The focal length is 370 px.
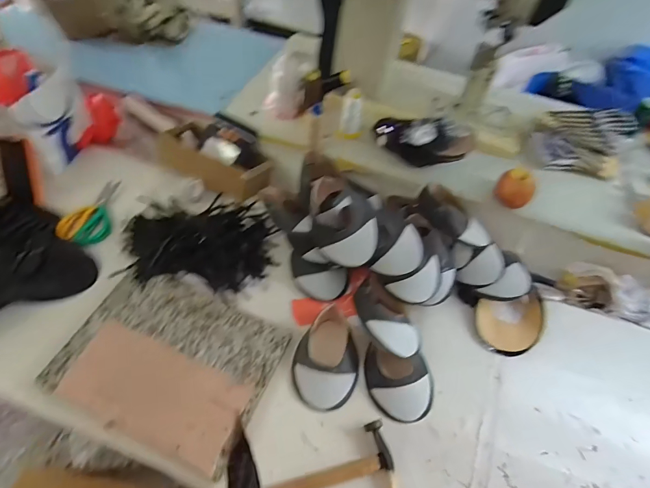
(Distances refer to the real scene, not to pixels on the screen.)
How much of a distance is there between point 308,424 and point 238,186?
22.93 inches

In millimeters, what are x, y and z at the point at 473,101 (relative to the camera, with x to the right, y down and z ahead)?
(421, -407, 1080)

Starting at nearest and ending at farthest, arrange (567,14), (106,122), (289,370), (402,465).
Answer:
(402,465)
(289,370)
(106,122)
(567,14)

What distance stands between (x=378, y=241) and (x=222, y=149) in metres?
0.503

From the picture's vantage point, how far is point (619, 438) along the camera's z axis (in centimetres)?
71.6

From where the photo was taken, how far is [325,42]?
1031mm

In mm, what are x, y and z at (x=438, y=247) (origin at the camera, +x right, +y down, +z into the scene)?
(242, 7, 799)

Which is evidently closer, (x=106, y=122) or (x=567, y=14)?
(x=106, y=122)

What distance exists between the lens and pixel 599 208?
0.995m

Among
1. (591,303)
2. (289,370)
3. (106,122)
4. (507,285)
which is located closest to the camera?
(289,370)

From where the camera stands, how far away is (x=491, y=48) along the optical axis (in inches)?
38.05

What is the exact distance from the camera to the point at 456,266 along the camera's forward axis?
832 millimetres

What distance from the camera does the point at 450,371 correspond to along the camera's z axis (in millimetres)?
740

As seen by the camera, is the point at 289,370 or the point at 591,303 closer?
the point at 289,370

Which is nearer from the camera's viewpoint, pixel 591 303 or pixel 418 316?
pixel 418 316

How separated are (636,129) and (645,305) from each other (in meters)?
0.489

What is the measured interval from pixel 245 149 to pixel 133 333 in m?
0.542

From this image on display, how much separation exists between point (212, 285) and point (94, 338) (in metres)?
0.244

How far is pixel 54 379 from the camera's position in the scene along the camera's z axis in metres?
0.663

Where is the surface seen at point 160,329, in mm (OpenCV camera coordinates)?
(-327, 171, 731)

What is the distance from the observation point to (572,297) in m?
0.911

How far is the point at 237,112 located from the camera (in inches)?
42.18

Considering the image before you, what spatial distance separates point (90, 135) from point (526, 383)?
1255 mm
